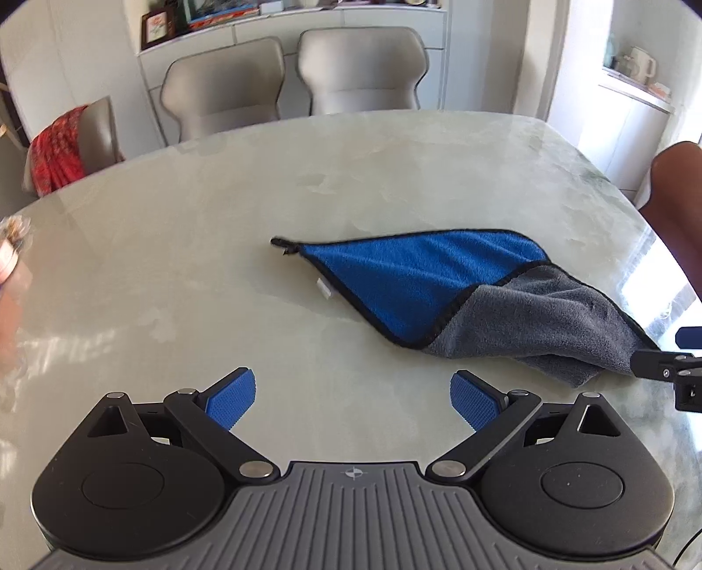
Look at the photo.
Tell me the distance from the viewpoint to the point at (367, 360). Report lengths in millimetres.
About 279mm.

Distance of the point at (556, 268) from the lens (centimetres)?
It's about 30.2cm away.

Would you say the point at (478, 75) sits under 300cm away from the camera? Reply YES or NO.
YES

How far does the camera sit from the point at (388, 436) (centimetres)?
The depth is 23.7cm.

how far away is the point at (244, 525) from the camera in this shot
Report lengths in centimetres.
That's 4.4cm.

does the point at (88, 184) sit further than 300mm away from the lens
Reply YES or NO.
YES

